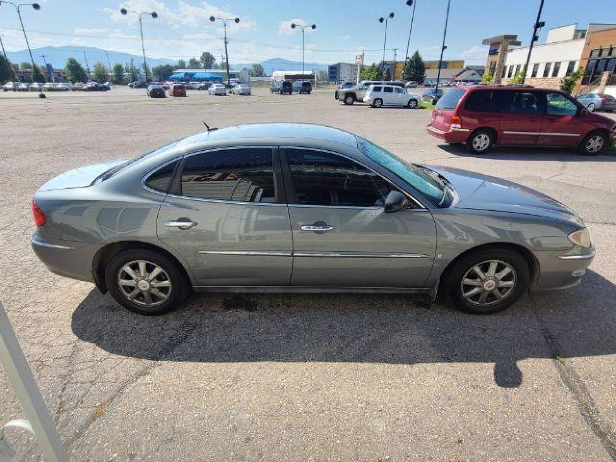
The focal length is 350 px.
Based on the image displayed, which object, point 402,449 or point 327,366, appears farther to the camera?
point 327,366

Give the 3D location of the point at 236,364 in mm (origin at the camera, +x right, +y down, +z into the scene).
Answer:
(-520, 976, 2584)

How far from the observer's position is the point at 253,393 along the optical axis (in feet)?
7.70

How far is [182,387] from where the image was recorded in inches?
94.1

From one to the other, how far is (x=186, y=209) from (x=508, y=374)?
2663 millimetres

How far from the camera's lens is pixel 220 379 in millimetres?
2455

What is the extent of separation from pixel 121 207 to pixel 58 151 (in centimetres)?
946

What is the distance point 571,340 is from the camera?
284cm

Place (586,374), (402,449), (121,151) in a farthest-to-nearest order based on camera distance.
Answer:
(121,151), (586,374), (402,449)

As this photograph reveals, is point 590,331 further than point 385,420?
Yes

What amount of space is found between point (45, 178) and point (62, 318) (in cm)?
561

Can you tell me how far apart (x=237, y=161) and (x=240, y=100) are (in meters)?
36.6

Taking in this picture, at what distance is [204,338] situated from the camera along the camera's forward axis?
284 cm

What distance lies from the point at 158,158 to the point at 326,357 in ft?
6.87

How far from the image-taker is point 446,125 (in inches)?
387

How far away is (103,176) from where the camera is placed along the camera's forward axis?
10.3 ft

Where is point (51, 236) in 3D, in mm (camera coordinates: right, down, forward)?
(-2104, 47, 2904)

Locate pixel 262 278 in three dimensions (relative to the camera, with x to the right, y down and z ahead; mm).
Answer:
(-381, 399, 2961)

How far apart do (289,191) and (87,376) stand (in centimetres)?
195

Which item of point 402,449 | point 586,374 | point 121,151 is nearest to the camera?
point 402,449

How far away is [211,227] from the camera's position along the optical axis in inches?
109

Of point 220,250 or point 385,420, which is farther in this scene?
point 220,250

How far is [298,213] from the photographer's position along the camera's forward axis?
2758mm
